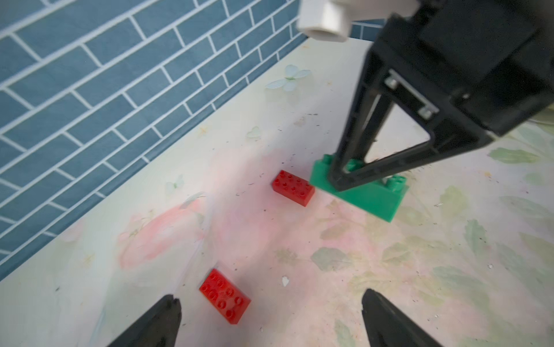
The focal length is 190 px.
Prompt: With x counting up from the image's left edge, would assigning the red lego located at x=228, y=299's x to the green studded plastic brick located at x=378, y=197 by mistake give an x that is too small or too large?
Response: too small

Prompt: Would the green studded plastic brick located at x=378, y=197 get closer to the centre if the camera's view shifted left?
Response: no

Prompt: First claim: the red lego located at x=228, y=299 is not nearer the camera than the green studded plastic brick located at x=378, y=197. Second claim: the green studded plastic brick located at x=378, y=197 is not nearer the camera than the red lego located at x=228, y=299. Which is accurate, the second claim or the first claim?
Response: the first claim

Prompt: Would the red lego located at x=228, y=299 need a longer hook than the green studded plastic brick located at x=378, y=197 to pull it in to the camera?
Response: yes

